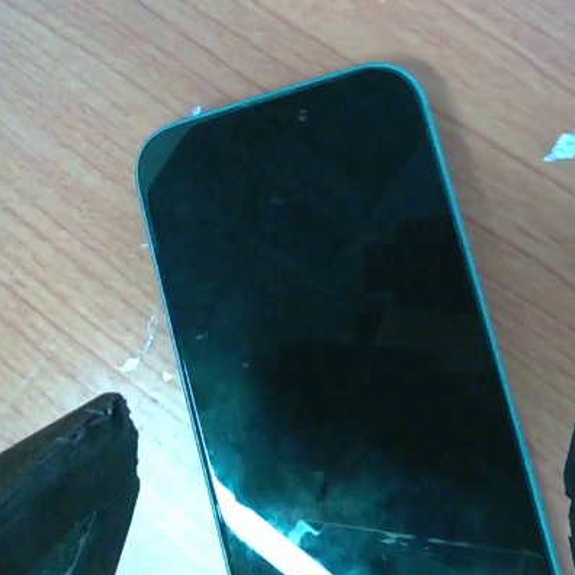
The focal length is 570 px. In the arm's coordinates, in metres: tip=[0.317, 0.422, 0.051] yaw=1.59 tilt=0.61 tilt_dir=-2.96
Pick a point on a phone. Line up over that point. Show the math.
Phone: at (365, 453)
Going straight down, the gripper lands at: (371, 394)
Error right in the image ~ -0.001 m
Error up in the image ~ -0.013 m
Image right, in the arm's axes = (cos(yaw), sin(yaw)) = (cos(1.59), sin(1.59)) = (-0.019, 1.000)
Image up, in the arm's axes = (-sin(yaw), cos(yaw)) = (-1.000, -0.019)
Move = error right * image right + error up * image up = -0.001 * (-0.019, 1.000) + (-0.013) * (-1.000, -0.019) = (0.013, -0.001) m
Goal = tip + move = (0.317, 0.422) + (0.013, -0.001) = (0.330, 0.421) m
Distance to move = sqrt(0.013**2 + (-0.001)**2) = 0.013 m
Lined up before moving (within 0.02 m)? 0.013 < 0.02, so yes
